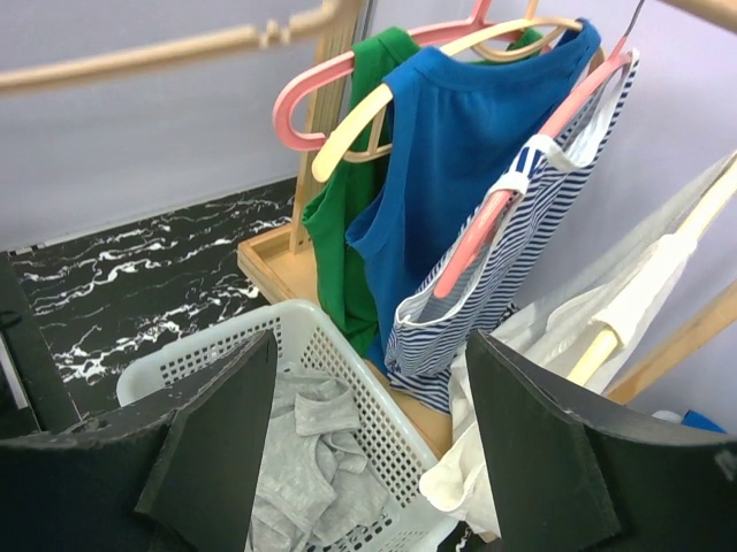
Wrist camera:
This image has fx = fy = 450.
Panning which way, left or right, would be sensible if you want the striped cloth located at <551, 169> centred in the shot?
right
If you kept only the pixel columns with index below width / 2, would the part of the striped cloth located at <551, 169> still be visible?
no
